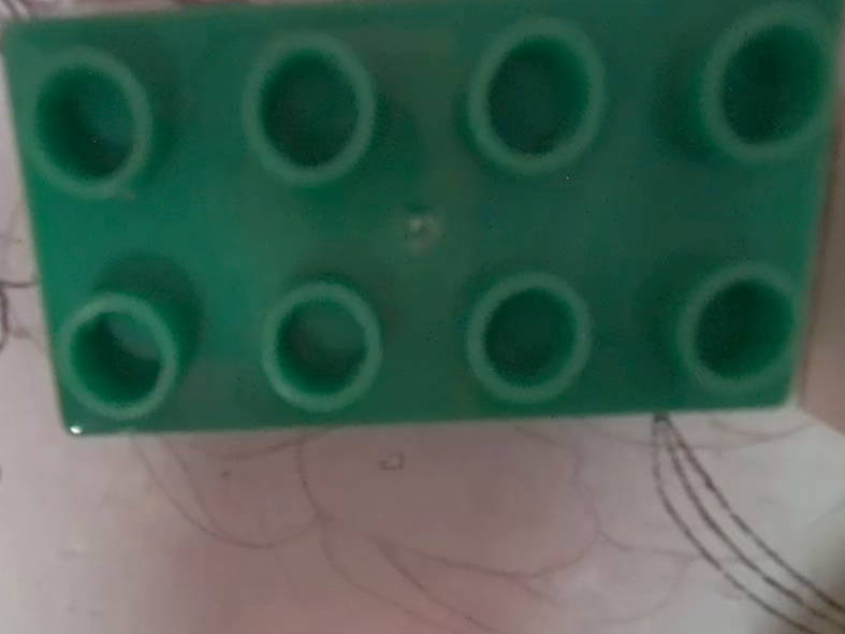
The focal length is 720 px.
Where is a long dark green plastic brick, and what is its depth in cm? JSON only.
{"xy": [467, 205], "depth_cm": 5.6}
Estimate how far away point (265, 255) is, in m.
0.057
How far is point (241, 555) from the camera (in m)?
0.089
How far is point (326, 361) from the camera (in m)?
0.060
